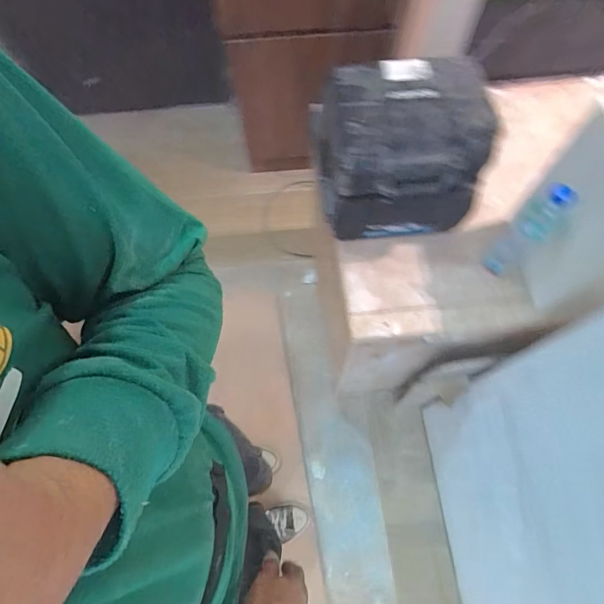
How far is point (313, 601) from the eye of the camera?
120.0cm

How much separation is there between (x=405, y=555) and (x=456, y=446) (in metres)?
0.48

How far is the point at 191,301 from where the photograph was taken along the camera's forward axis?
264 millimetres

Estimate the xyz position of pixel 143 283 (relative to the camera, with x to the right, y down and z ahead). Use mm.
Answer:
(-104, -12, 255)

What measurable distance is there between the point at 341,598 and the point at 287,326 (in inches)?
36.34

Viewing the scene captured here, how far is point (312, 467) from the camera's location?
138.3 centimetres

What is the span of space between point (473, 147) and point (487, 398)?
661 millimetres

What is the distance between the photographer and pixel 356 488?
1.34 m

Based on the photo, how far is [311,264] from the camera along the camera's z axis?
168.6 cm

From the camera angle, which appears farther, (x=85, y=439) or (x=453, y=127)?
(x=453, y=127)

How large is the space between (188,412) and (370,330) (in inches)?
23.90

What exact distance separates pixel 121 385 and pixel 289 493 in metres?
1.27

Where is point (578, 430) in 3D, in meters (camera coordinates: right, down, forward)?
(0.590, 0.273, 0.827)

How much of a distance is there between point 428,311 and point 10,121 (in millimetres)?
732

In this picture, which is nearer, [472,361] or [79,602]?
[79,602]

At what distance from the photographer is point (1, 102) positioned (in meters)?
0.18

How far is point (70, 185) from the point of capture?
8.12 inches

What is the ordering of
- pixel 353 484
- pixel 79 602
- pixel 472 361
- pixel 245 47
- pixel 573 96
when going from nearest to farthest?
pixel 79 602 < pixel 472 361 < pixel 573 96 < pixel 353 484 < pixel 245 47

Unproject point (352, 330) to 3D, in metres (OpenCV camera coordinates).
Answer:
(0.102, 0.057, 0.774)

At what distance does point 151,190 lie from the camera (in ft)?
0.90

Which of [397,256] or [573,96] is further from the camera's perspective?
[573,96]

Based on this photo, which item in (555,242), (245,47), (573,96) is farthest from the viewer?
(245,47)

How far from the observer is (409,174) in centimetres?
67.0
